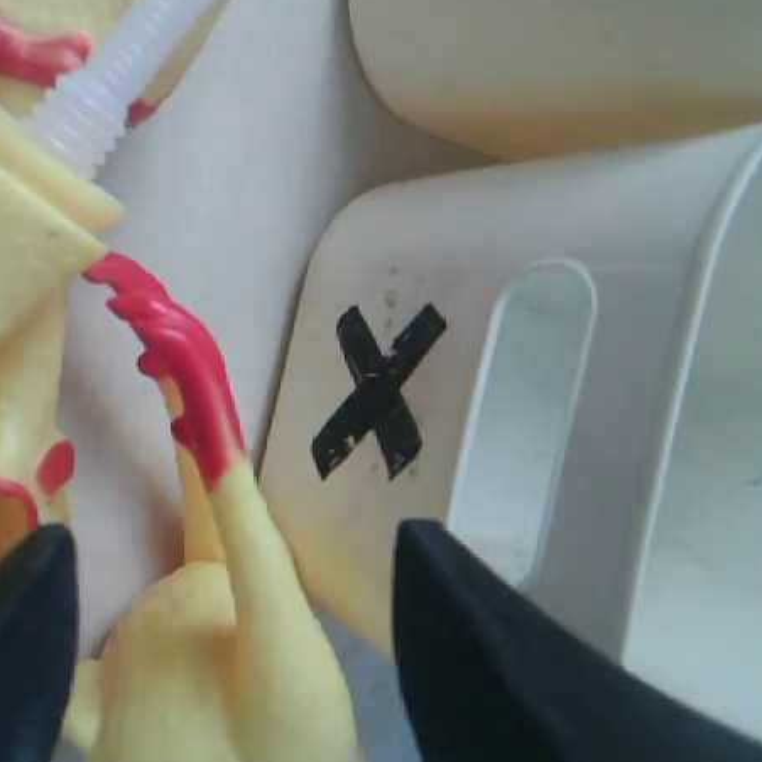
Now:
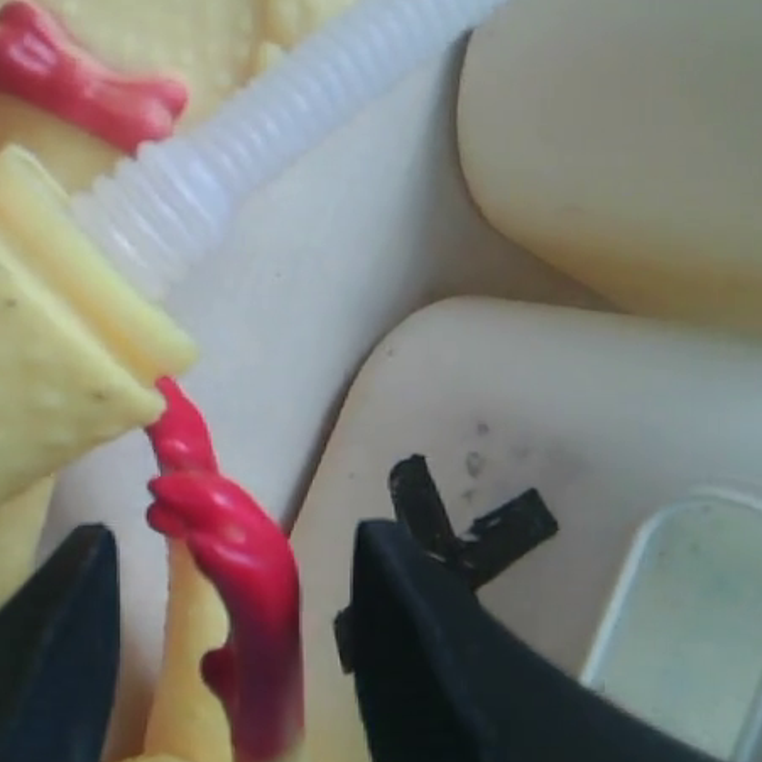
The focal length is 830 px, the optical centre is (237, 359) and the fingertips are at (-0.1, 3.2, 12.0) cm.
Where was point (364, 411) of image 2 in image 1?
[315, 288]
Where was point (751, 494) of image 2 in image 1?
[560, 256]
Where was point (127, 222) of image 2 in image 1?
[59, 130]
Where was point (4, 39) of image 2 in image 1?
out of view
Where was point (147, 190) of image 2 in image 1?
[67, 106]
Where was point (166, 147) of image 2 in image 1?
[73, 76]
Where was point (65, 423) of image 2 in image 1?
[37, 255]
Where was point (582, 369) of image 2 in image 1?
[458, 208]
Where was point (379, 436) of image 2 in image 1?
[326, 302]
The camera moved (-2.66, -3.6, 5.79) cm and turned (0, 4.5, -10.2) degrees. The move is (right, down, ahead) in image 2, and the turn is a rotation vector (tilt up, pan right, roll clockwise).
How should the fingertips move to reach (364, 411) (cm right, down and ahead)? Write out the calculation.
Match in image 1: (315, 288)
Lens distortion: small
With the camera's turn undone = (315, 288) rotated by (0, -4.5, 10.2) degrees = (261, 297)
Disparity in y = 297 - 411 = -114 px
Pixels from centre = 297 - 359 = -62 px
Depth = (focal length * move down - pixels from centre * move ahead) / disparity = (830 * (-3.6) - (-62) * 5.79) / (-114) = (-2988 - (-358.98)) / (-114) = -2629.02 / (-114) = 23.1 cm
Right of the camera = (x - centre x) * depth / focal length = (364 - 237) * 23.1 / 830 = 3.5 cm
Down from the camera = (y - centre y) * depth / focal length = (411 - 359) * 23.1 / 830 = 1.4 cm
Offset = (right, down, depth) - fingertips = (3.5, 1.4, 23.1) - (-0.1, 3.2, 12.0) = (3.6, -1.8, 11.1) cm
If I closed now, would that point be between the fingertips? no
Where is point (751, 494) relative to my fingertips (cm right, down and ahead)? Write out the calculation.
Match in image 1: (560, 256)
Lens distortion: small
With the camera's turn undone = (560, 256) rotated by (0, -4.5, 10.2) degrees = (500, 310)
Disparity in x = 500 - 751 = -251 px
Pixels from centre = 500 - 237 = 263 px
Depth = (focal length * move right - pixels from centre * move ahead) / disparity = (830 * (-2.66) - 263 * 5.79) / (-251) = (-2207.8 - 1522.77) / (-251) = -3730.57 / (-251) = 14.9 cm
Right of the camera = (x - centre x) * depth / focal length = (751 - 237) * 14.9 / 830 = 9.2 cm
Down from the camera = (y - centre y) * depth / focal length = (494 - 359) * 14.9 / 830 = 2.4 cm
Offset = (right, down, depth) - fingertips = (9.2, 2.4, 14.9) - (-0.1, 3.2, 12.0) = (9.3, -0.8, 2.9) cm
If I closed now, would that point be between the fingertips? no
